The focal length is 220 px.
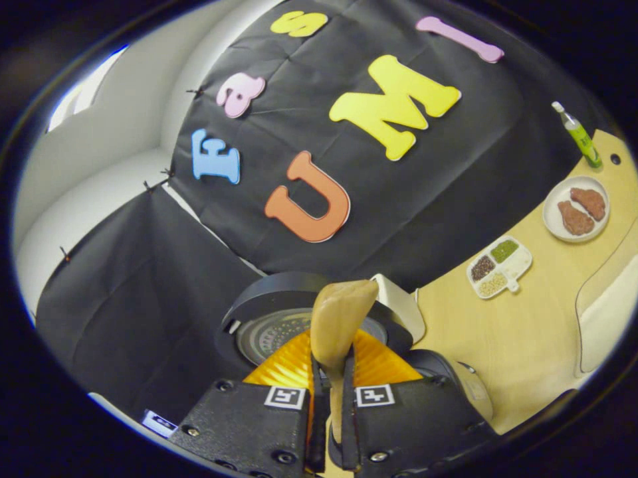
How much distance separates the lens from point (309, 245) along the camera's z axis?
31.62 inches

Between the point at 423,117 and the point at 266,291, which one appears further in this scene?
the point at 423,117

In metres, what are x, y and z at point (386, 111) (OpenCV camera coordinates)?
(0.195, -0.432, 0.505)

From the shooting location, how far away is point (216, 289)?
810 mm

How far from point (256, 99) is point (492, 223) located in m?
0.96

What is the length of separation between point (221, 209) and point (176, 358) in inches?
30.90

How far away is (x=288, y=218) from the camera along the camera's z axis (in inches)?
31.28

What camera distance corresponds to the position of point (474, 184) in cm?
48.7

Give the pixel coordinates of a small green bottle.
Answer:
[579,135]

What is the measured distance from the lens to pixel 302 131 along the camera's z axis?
2.082ft

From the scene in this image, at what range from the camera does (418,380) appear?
60 mm

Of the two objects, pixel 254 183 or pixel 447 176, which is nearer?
pixel 447 176

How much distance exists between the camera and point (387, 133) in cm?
53.9

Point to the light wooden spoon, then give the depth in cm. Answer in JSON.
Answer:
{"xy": [337, 325], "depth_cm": 9.4}

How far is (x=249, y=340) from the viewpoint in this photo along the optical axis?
0.20 metres

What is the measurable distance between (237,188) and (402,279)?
2.496 ft

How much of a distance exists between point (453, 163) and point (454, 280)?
0.39 m

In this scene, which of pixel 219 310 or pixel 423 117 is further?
pixel 219 310

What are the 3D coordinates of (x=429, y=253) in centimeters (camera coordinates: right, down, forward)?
(36.3, 5.2, 63.7)
